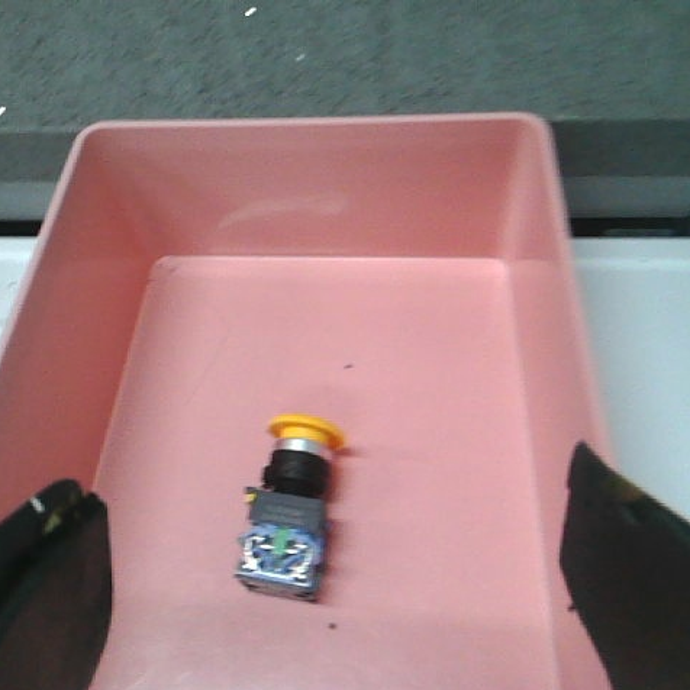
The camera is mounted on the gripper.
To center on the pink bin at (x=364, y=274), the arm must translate right.
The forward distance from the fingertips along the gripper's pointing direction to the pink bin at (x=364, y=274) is 31.5 centimetres.
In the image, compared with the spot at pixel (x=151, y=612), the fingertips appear higher.
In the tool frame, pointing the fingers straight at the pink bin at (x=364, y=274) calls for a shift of 2.4 centimetres to the right and 4.7 centimetres down.
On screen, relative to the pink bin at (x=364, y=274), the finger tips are lower.
